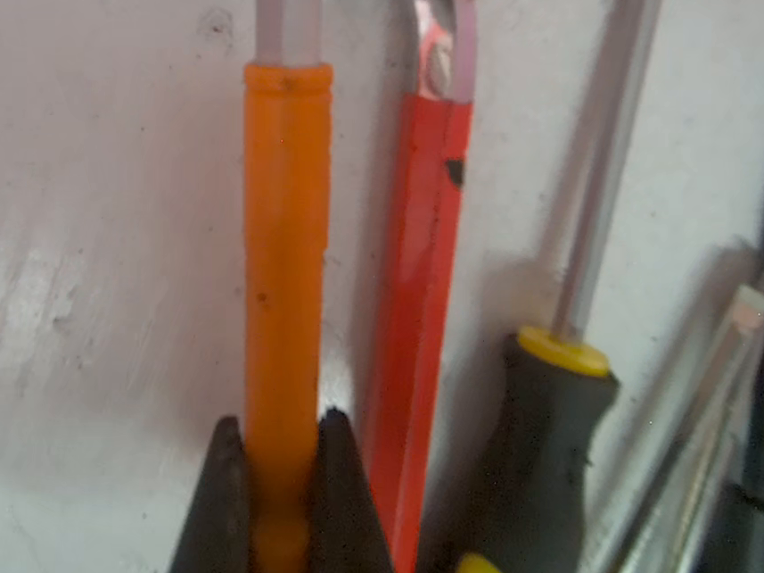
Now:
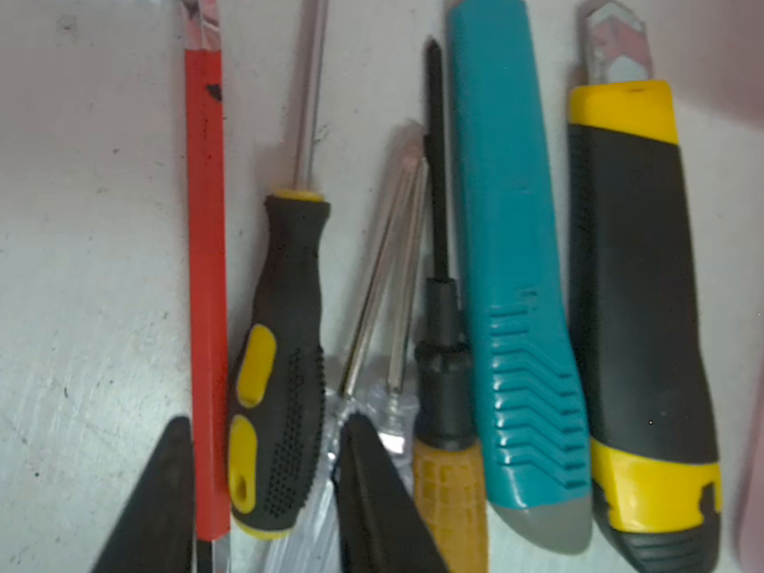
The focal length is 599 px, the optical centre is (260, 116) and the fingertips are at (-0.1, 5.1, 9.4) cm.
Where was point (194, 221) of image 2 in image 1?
[385, 361]
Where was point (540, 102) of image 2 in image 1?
out of view
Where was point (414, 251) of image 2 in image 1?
[719, 445]
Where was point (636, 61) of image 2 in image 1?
out of view
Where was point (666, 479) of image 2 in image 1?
out of view
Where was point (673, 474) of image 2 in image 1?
out of view
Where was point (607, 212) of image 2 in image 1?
out of view
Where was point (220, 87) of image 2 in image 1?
[463, 164]
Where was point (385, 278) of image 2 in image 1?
[672, 487]
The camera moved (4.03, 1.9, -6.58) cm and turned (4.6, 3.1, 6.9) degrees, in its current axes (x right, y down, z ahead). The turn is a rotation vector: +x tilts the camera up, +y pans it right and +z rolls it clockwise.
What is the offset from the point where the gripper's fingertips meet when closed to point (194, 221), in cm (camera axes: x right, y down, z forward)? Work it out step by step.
In image 1: (385, 361)
Lens distortion: small
With the camera's turn undone = (385, 361) rotated by (-4.6, -3.1, -6.9) degrees = (387, 400)
Disparity in x = 387 - 194 = 193 px
Pixels from centre = 387 - 260 = 127 px
Depth = (focal length * move right - pixels from centre * move ahead) / disparity = (599 * 4.03 - 127 * (-6.58)) / 193 = (2413.97 - (-835.66)) / 193 = 3249.63 / 193 = 16.8 cm
Right of the camera ~ -1.9 cm
Down from the camera ~ 2.7 cm
From the fingertips = (right, down, depth) - fingertips = (-1.9, 2.7, 16.8) - (-0.1, 5.1, 9.4) = (-1.8, -2.4, 7.4) cm
Between the fingers? no
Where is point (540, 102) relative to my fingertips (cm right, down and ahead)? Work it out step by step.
In image 1: out of view, so can't triangulate
Depth ~ 17.7 cm
Right of the camera = (x - centre x) * depth / focal length = (540 - 260) * 17.7 / 599 = 8.3 cm
Down from the camera = (y - centre y) * depth / focal length = (102 - 116) * 17.7 / 599 = -0.4 cm
From the fingertips = (right, down, depth) - fingertips = (8.3, -0.4, 17.7) - (-0.1, 5.1, 9.4) = (8.4, -5.5, 8.3) cm
Between the fingers? no
